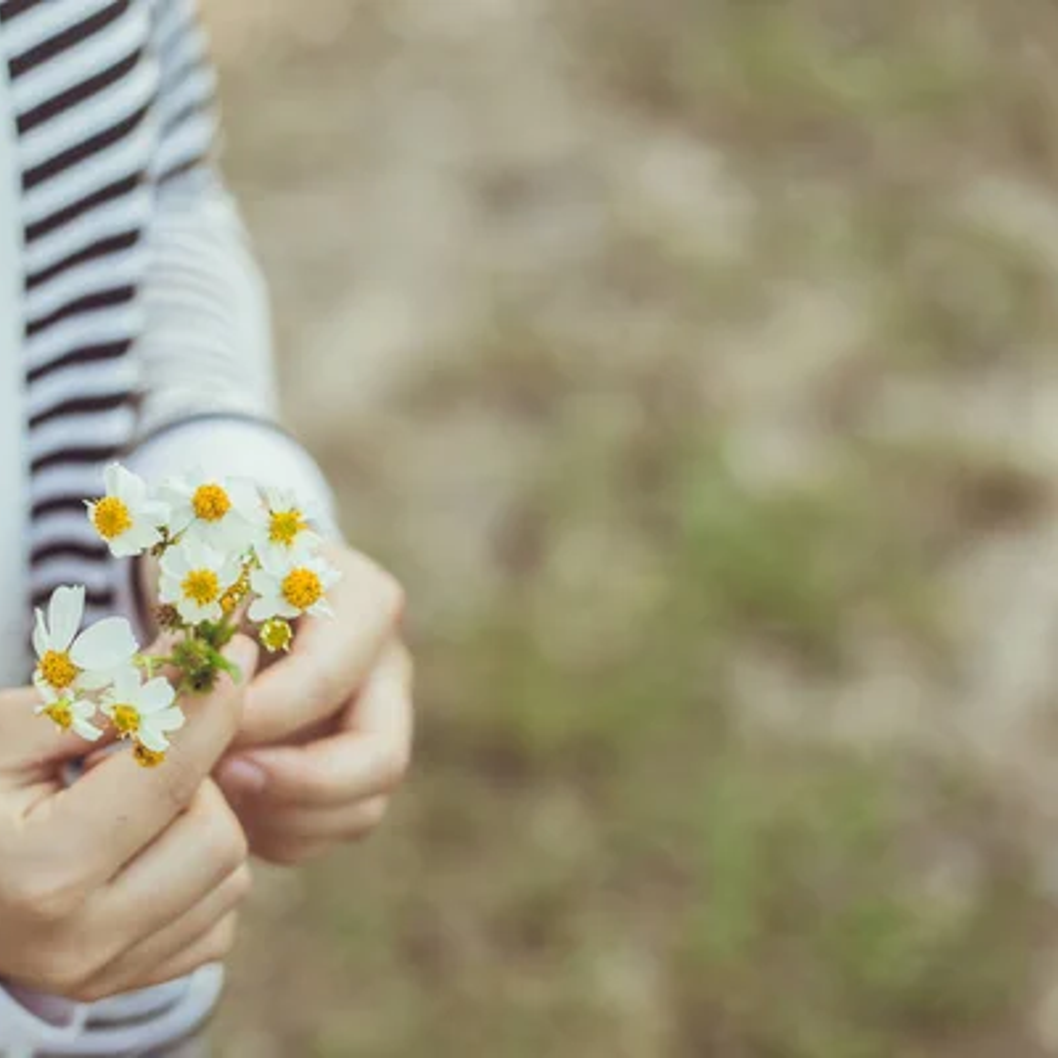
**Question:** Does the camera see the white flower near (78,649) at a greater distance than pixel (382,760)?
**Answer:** no

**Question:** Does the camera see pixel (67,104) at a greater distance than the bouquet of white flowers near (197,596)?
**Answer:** yes

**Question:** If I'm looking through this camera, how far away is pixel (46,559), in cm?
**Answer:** That's 78.6 cm.

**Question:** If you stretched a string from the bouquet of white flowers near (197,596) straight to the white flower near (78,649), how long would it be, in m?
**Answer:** That's roughly 0.031 m.

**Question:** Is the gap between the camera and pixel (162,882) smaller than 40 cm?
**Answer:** no

